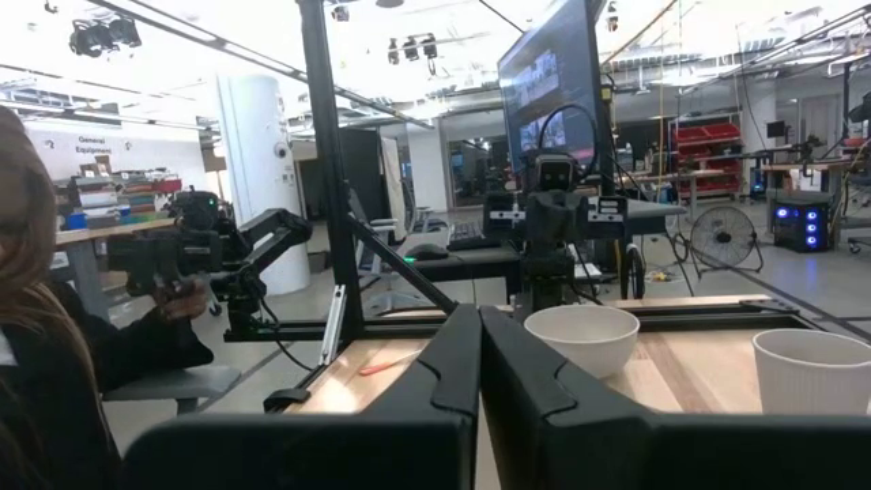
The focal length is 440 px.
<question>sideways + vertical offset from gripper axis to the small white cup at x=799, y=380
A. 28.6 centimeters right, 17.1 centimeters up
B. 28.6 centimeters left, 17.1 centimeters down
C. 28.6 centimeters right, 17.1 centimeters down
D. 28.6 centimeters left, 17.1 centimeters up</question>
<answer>C.</answer>
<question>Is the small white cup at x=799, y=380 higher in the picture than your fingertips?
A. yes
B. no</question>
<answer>B.</answer>
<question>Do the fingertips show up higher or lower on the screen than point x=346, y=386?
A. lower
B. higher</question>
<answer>B.</answer>
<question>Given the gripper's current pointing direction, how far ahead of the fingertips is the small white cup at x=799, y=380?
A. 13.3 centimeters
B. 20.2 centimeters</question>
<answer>B.</answer>
